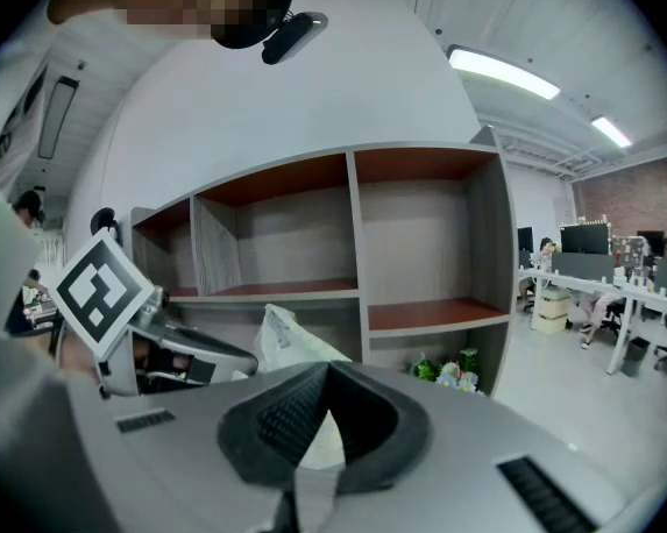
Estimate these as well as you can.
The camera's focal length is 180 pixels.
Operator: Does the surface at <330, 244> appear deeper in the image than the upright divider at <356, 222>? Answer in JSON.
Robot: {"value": true}
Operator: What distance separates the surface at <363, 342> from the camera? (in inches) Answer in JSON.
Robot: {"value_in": 9.8}
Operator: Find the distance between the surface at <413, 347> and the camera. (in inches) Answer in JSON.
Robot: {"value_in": 14.5}
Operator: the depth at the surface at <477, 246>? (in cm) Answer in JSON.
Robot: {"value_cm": 30.5}
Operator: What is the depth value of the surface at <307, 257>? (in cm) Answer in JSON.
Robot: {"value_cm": 38.6}
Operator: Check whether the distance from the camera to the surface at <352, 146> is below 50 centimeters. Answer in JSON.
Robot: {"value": true}
